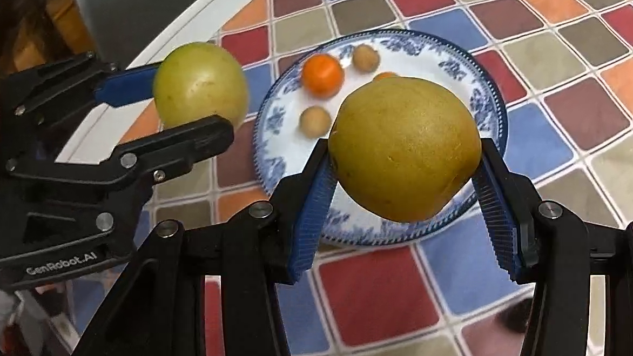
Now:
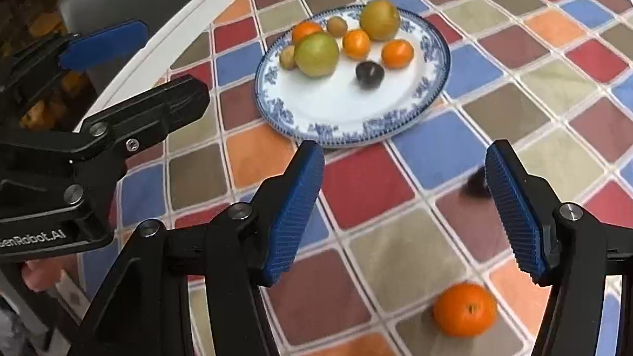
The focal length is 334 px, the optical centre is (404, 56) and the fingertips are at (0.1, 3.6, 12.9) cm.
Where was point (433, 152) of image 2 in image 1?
[472, 266]
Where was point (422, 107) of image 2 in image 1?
[464, 205]
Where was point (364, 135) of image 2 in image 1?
[381, 236]
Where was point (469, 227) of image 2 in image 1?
out of view
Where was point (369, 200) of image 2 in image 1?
[381, 317]
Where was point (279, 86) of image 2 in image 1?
[283, 139]
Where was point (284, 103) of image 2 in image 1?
[287, 165]
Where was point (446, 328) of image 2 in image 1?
out of view
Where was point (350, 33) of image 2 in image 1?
[380, 75]
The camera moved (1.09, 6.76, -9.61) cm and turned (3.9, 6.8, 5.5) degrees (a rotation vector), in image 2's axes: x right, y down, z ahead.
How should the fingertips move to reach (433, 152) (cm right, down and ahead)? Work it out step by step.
Match in image 1: (472, 266)
Lens distortion: too large to triangulate
Depth by eye ≈ 28.3 cm
Right of the camera ≈ 2.5 cm
Down from the camera ≈ 8.3 cm
From the fingertips = (right, down, depth) - fingertips = (2.5, 8.3, 28.3) - (0.1, 3.6, 12.9) = (2.4, 4.7, 15.4) cm
Would the fingertips close on that exact spot? no
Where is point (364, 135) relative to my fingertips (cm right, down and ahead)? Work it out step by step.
Match in image 1: (381, 236)
Lens distortion: too large to triangulate
Depth by eye ≈ 28.6 cm
Right of the camera ≈ -3.5 cm
Down from the camera ≈ 6.9 cm
From the fingertips = (right, down, depth) - fingertips = (-3.5, 6.9, 28.6) - (0.1, 3.6, 12.9) = (-3.6, 3.3, 15.7) cm
Would the fingertips close on that exact spot? no
